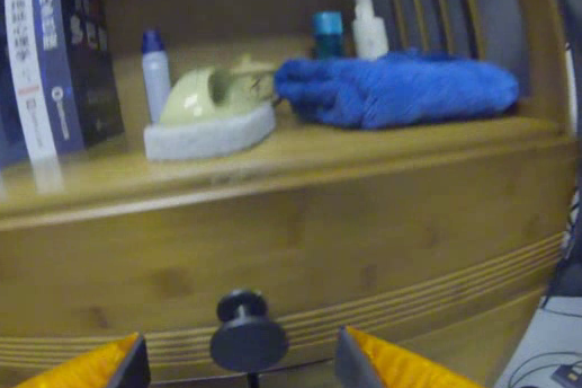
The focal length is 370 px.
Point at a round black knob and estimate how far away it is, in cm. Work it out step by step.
Location: (250, 340)
Opposite edges: (217, 331), (283, 331)
Size in pixels = 283 − 217 = 66 px
Real size ≈ 2.7 cm
Depth = focal length × real size / size in pixels = 370 × 2.7 / 66 = 15.1 cm
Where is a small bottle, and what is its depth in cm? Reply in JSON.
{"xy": [155, 58], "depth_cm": 38.3}
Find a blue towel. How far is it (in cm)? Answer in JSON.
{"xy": [405, 88], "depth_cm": 21.3}
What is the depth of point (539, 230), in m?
0.20
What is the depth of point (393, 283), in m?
0.20
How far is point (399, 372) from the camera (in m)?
0.10
